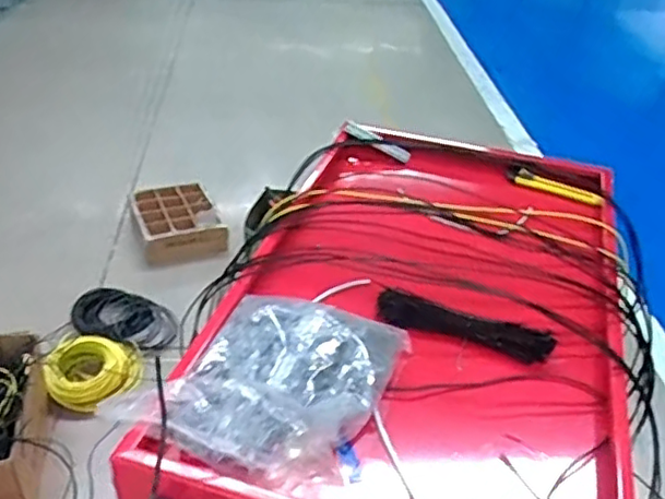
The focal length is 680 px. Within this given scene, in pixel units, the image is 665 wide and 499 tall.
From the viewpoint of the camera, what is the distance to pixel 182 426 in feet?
1.709

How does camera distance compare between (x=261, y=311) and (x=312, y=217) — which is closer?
(x=261, y=311)

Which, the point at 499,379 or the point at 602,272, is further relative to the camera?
the point at 602,272

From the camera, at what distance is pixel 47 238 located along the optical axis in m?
2.268

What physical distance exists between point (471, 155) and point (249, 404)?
0.660 meters

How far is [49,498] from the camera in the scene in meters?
1.415

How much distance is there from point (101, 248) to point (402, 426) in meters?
1.763

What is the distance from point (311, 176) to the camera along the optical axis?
0.954 m

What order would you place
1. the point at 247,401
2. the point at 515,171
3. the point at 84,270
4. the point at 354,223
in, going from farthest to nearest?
1. the point at 84,270
2. the point at 515,171
3. the point at 354,223
4. the point at 247,401

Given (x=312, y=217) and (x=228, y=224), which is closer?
(x=312, y=217)

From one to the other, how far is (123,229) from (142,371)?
687 millimetres

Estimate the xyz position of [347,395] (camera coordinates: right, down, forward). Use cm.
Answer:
(1.4, 13.0, 60.1)

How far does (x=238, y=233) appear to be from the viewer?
229.3cm

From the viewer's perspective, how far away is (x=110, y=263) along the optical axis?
2173 millimetres

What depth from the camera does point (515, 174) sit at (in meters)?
1.019

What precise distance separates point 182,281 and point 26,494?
0.934 metres

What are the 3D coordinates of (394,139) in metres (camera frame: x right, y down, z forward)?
(0.099, -0.176, 1.084)

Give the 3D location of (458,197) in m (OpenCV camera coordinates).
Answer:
(0.174, -0.073, 0.939)

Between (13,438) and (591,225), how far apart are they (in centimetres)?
116.7

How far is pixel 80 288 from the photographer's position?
2233 millimetres

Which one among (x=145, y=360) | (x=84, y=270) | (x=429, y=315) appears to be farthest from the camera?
(x=84, y=270)

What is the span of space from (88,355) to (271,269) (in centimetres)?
119.0

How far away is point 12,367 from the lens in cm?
154.6
